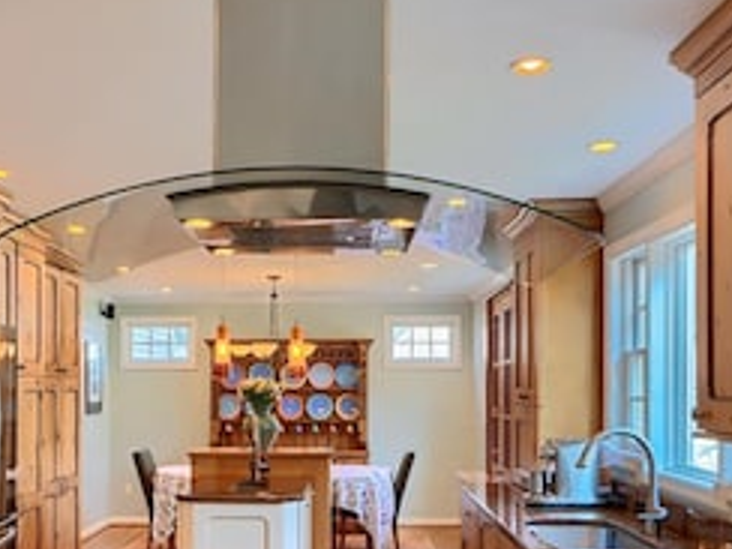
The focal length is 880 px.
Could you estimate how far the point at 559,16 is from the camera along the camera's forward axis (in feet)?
7.81

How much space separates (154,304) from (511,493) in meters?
5.43

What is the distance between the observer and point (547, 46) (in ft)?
8.43

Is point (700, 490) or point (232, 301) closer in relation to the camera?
point (700, 490)

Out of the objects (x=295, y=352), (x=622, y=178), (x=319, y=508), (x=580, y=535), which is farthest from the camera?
(x=295, y=352)

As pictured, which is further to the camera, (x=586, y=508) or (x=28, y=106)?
(x=586, y=508)

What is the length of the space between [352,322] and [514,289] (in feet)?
12.4

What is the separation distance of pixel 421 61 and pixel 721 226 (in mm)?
948

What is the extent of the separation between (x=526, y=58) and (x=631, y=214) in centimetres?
187

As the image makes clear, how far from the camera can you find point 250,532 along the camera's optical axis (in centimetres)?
450

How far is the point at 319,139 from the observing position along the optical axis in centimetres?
180

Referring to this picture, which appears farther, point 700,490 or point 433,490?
point 433,490

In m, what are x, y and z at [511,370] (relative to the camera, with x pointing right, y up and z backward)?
(0.92, -0.64, -5.70)

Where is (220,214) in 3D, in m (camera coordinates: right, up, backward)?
(-0.28, 0.11, -1.70)

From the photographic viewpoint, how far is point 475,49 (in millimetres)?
2575

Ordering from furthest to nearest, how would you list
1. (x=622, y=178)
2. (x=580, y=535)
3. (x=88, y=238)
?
(x=622, y=178) > (x=580, y=535) > (x=88, y=238)

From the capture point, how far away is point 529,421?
16.4ft

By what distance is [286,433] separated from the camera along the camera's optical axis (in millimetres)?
8964

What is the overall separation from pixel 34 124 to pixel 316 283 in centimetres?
491

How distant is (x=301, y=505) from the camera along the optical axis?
4722 millimetres

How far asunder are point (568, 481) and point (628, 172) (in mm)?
1412

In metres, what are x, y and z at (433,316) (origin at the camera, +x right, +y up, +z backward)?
(0.68, -0.47, -9.17)

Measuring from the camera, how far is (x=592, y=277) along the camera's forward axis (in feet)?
15.6
